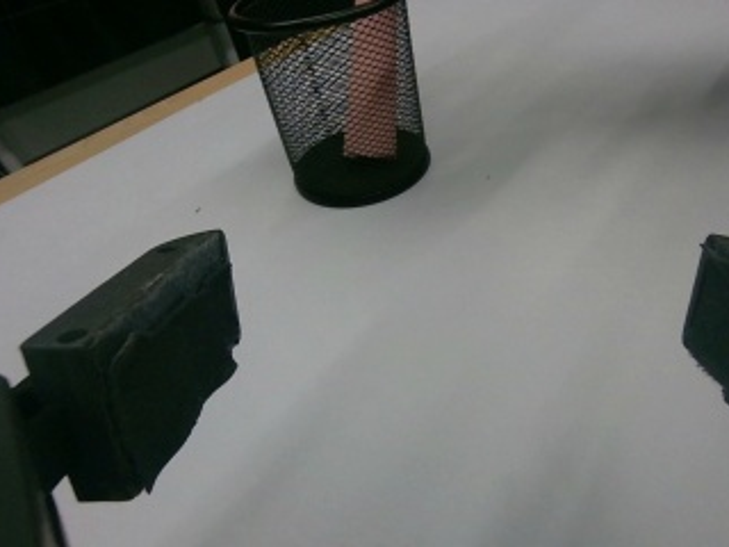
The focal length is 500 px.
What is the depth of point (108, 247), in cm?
27.8
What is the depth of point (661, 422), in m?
0.160
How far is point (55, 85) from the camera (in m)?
1.422
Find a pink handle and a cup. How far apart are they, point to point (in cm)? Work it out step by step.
Pink handle: at (372, 103), depth ≈ 24.5 cm
Cup: at (342, 117), depth ≈ 24.6 cm
Offset across the image ≈ 1.6 cm
Depth offset = 24.6 - 24.5 = 0.1 cm
Distance = √(offset across the image² + depth offset²) = √(1.6² + 0.1²) = 1.6 cm
